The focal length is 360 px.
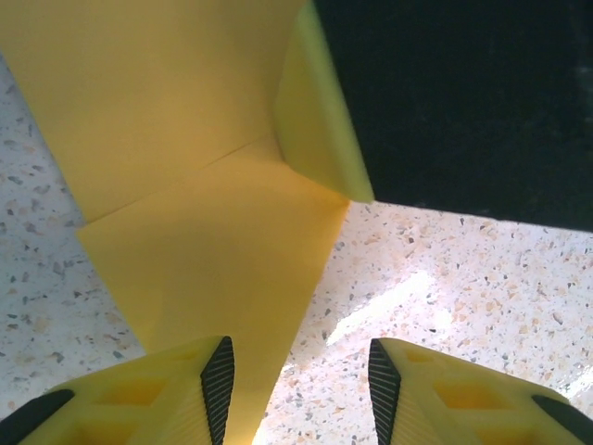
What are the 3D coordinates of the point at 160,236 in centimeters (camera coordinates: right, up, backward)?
(-4.4, -0.5, -11.6)

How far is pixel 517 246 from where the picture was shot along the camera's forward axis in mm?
141

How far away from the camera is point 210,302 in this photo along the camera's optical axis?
119mm

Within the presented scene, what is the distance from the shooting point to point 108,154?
0.111 metres

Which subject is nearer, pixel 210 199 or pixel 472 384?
pixel 472 384

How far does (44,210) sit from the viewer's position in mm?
109

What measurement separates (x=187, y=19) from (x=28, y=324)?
10.7 cm

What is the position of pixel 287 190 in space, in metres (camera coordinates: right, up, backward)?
(-0.003, 0.011, -0.122)

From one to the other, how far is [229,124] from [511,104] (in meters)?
0.088

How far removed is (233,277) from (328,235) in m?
0.035

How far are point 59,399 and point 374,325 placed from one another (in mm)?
98

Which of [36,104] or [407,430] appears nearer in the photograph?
[407,430]

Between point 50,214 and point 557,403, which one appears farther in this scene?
point 50,214

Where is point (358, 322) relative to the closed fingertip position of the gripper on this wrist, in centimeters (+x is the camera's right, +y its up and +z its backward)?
(2.1, -0.2, -3.7)

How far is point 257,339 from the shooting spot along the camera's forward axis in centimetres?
12.3

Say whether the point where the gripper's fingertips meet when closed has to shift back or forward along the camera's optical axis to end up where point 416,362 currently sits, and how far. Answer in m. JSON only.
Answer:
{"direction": "back", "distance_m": 0.019}

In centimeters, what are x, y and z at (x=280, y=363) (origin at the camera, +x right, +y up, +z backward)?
(-0.6, -4.9, -12.5)

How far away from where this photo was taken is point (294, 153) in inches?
3.90

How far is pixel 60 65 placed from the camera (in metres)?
0.108

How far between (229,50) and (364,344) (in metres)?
0.111

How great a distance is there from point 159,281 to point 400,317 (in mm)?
86

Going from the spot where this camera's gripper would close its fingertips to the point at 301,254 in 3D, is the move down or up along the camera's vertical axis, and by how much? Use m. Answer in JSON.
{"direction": "up", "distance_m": 0.023}

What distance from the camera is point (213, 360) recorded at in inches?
3.03

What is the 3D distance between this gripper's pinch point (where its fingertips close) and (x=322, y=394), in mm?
45

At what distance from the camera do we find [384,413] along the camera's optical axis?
80 millimetres
